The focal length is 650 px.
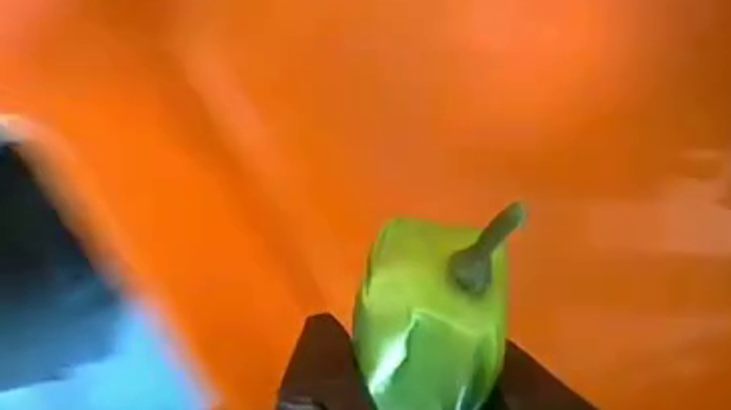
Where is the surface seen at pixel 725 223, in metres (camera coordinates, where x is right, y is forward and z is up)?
(0.084, 0.146, -0.004)

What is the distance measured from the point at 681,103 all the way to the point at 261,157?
4.19 inches

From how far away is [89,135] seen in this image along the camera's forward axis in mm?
148

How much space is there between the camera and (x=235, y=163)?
0.589 ft

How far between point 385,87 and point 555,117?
0.043 m

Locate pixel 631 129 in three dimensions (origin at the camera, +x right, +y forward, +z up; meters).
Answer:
(0.062, 0.148, 0.018)

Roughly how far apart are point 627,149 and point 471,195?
3.9cm

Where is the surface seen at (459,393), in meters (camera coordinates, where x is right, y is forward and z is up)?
(0.013, 0.084, -0.025)

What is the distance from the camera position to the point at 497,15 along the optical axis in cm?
15.1

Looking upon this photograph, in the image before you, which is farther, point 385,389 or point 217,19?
point 217,19

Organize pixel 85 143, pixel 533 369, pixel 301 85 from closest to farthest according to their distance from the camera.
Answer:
pixel 533 369
pixel 85 143
pixel 301 85

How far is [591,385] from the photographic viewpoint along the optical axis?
17.0cm

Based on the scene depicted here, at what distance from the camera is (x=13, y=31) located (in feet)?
0.411

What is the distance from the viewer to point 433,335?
3.32 inches

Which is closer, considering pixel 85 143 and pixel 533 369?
pixel 533 369

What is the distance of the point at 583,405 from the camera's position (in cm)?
7.7

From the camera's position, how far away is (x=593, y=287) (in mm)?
162

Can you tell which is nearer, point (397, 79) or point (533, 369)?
point (533, 369)

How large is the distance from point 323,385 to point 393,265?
2.1cm

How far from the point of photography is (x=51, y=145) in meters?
0.136

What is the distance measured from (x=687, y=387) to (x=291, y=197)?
0.117m

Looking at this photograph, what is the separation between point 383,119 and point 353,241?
3.6 cm

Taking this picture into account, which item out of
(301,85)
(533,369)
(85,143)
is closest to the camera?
(533,369)
